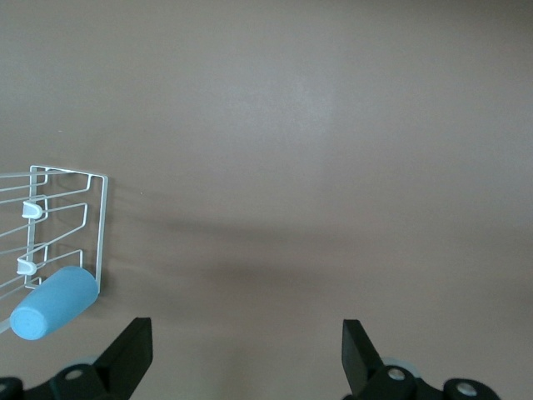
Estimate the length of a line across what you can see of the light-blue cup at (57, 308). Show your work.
Actual size ≈ 6.4 cm
Edges: (40, 285), (67, 322)
Size in pixels = √((67 - 40)² + (322 - 285)²) = 46 px
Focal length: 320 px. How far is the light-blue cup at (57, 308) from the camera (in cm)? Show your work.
Distance = focal length × actual size / size in pixels = 320 × 6.4 / 46 = 44.5 cm
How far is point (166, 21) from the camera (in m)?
0.49
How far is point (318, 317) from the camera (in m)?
0.56
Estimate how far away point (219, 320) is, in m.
0.57
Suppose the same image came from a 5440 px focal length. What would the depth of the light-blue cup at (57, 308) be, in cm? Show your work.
Distance = focal length × actual size / size in pixels = 5440 × 6.4 / 46 = 756.9 cm
